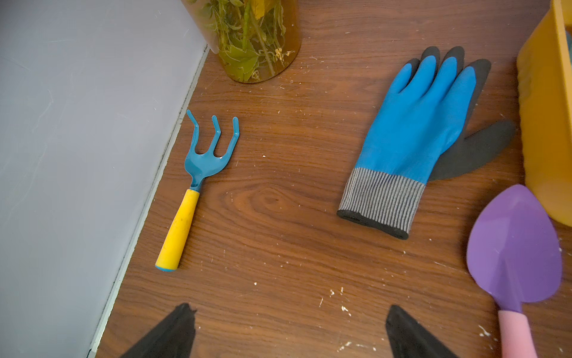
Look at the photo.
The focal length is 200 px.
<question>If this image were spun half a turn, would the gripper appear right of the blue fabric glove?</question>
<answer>yes</answer>
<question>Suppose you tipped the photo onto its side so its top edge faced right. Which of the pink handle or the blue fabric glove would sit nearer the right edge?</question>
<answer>the blue fabric glove</answer>
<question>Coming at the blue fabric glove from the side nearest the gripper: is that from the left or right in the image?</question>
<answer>left</answer>
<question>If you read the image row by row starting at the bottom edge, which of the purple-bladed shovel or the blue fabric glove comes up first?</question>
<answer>the purple-bladed shovel</answer>
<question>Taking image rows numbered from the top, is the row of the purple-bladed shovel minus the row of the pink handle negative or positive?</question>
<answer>negative</answer>
